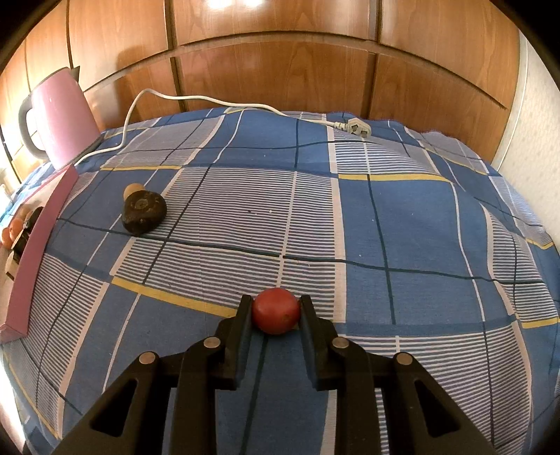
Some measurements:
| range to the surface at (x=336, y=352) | 7.3 centimetres. |
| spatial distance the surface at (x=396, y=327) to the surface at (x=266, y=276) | 9.0 centimetres. |
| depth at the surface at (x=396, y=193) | 18.4 centimetres. |
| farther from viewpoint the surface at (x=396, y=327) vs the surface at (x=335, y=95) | The surface at (x=335, y=95). |
